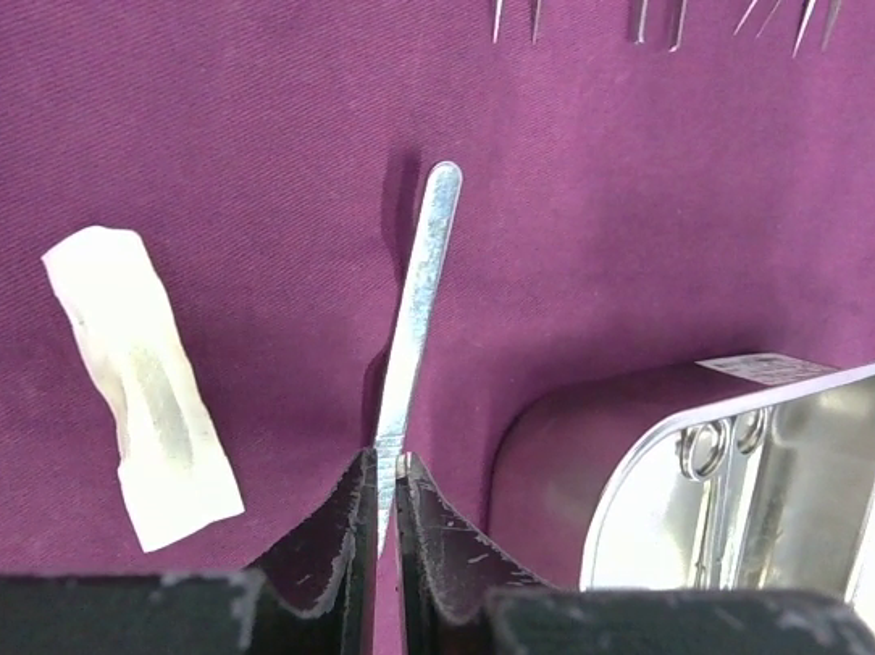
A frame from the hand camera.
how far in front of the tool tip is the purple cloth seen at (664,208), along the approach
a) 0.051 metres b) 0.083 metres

b)

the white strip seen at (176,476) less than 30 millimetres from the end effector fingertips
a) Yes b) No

b)

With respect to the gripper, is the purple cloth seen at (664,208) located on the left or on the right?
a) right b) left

a)

